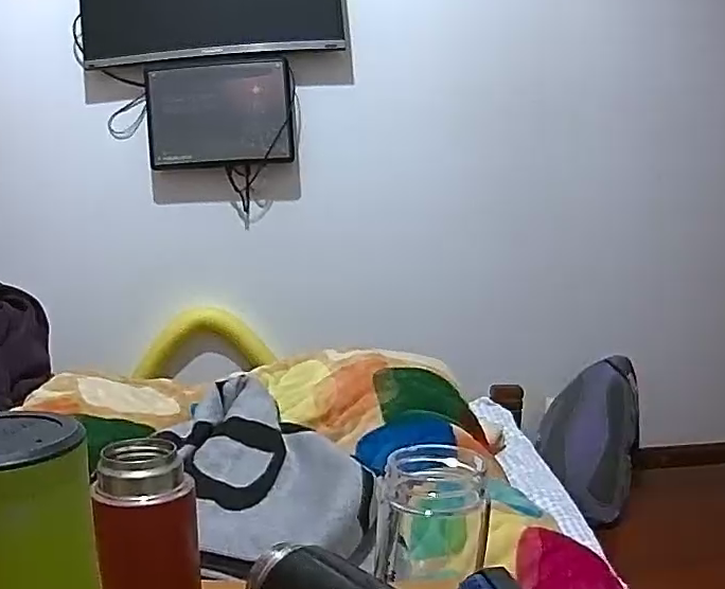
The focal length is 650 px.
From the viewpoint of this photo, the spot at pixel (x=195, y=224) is 184cm away.
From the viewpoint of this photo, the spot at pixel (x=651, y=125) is 193cm away.
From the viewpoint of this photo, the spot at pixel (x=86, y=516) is 20cm away.
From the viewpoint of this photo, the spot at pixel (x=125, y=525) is 32cm away.
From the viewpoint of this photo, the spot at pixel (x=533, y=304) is 198cm away.
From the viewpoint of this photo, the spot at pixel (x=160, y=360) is 187cm away.
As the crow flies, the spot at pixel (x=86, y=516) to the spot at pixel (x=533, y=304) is 188cm.
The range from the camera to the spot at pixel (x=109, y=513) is 32cm.
